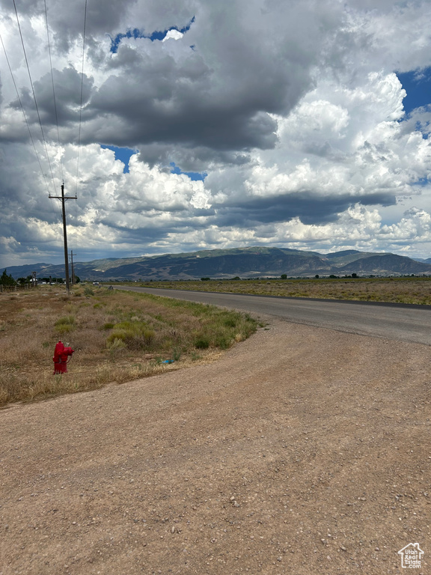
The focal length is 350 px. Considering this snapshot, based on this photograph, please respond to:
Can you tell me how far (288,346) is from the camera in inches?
438

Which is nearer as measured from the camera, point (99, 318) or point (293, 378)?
point (293, 378)

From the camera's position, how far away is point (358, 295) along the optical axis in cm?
3947

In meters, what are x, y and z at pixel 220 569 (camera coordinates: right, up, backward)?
(0.04, -2.26, -2.78)

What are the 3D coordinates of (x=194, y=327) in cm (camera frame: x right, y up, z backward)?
(-105, -197, -1705)

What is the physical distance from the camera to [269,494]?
3.61 metres

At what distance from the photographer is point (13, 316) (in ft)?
81.0

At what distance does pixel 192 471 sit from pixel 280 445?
1.23 metres

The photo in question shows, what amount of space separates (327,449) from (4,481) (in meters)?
3.93

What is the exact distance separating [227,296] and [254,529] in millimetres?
39692

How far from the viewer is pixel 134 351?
41.9ft

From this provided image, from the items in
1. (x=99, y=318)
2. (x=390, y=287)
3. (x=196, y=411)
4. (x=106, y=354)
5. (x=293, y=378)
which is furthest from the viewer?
(x=390, y=287)

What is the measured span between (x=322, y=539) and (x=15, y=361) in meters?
10.7

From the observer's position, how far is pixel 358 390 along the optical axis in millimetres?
6461

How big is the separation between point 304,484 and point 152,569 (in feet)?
5.73

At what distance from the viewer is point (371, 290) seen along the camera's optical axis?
49.8 metres

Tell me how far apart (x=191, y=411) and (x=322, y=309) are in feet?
57.1

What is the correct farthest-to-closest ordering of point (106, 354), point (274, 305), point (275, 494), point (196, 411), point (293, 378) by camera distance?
point (274, 305) > point (106, 354) > point (293, 378) > point (196, 411) > point (275, 494)

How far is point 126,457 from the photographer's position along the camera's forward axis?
4.50 metres

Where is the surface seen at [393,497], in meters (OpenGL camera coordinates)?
(1.78, -2.10, -3.46)

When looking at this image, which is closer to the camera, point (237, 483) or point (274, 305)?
point (237, 483)

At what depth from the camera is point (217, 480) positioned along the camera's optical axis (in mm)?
3900

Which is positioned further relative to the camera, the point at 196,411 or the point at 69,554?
the point at 196,411
